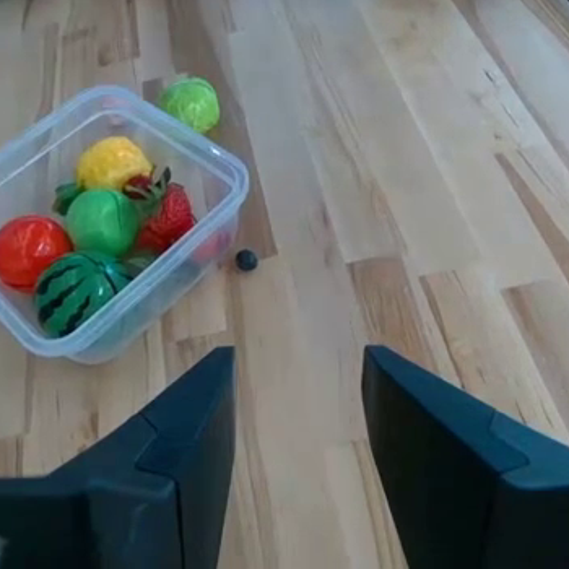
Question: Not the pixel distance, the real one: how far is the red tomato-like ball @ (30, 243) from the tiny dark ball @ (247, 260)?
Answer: About 0.148 meters apart.

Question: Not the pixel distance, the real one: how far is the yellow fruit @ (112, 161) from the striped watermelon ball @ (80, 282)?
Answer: About 0.111 meters apart.

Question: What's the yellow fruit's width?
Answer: Probably around 0.053 meters.

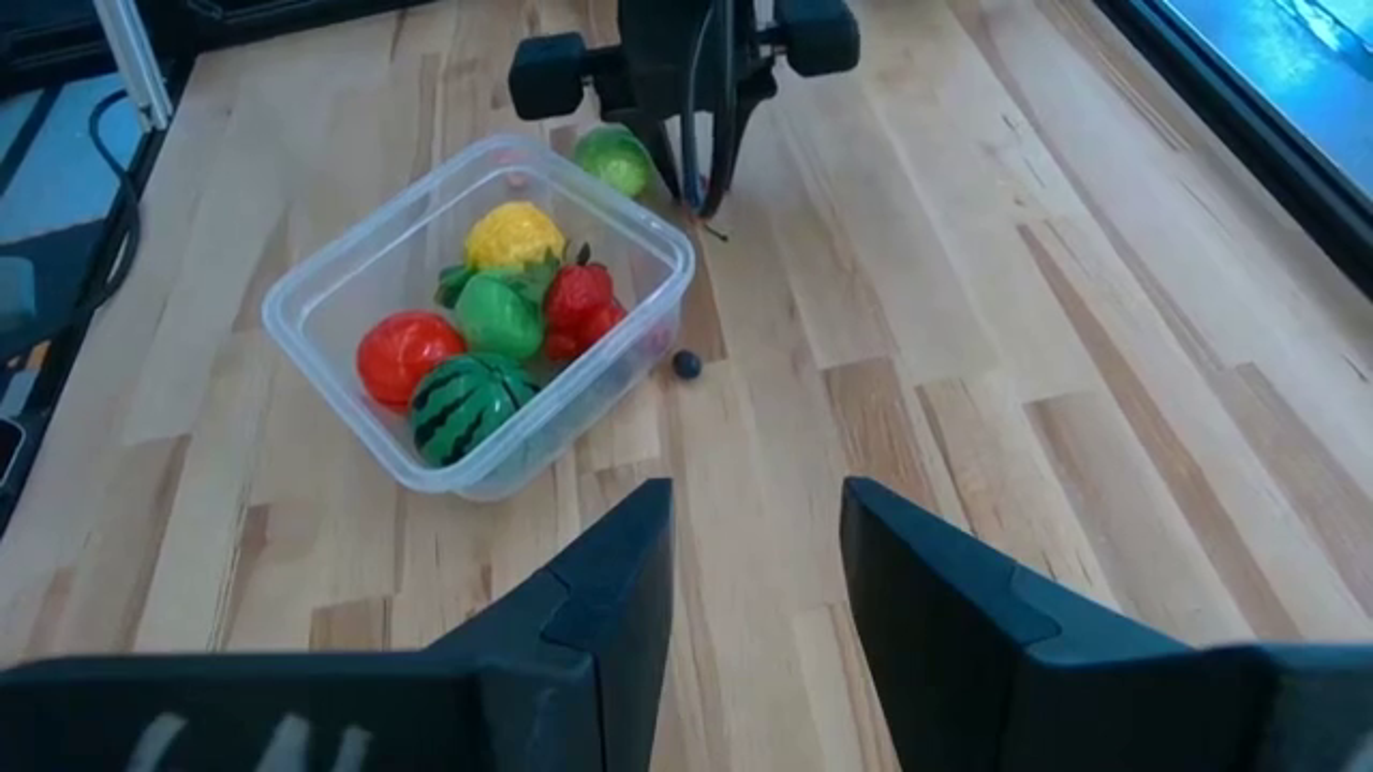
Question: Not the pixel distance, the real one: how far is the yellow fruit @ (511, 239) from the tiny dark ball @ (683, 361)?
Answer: About 0.121 meters apart.

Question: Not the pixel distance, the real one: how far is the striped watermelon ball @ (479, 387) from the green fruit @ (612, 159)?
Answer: About 0.197 meters apart.

